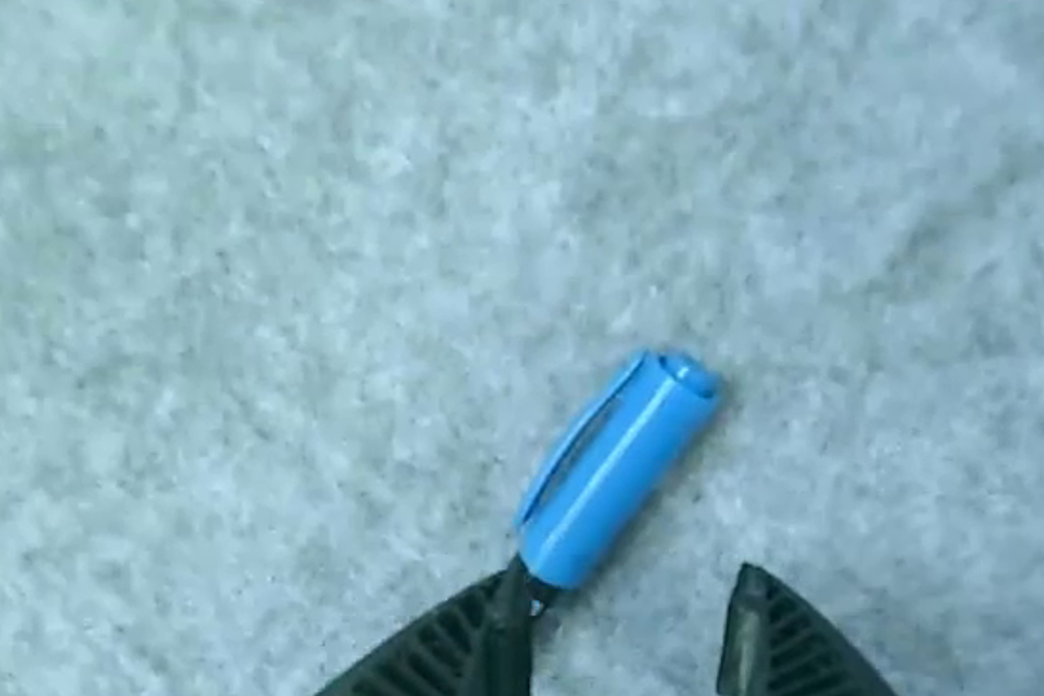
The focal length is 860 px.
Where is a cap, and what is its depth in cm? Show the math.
Location: (612, 467)
Edge pixels: (567, 433), (649, 496)
Span in the image = √((649 − 567)² + (496 − 433)²) = 103 px
Physical span ≈ 1.6 cm
Distance = focal length × physical span ÷ span in the image = 860 × 1.6 ÷ 103 = 13.4 cm
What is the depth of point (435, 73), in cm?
12.6
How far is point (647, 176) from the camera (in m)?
0.126
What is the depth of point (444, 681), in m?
0.104
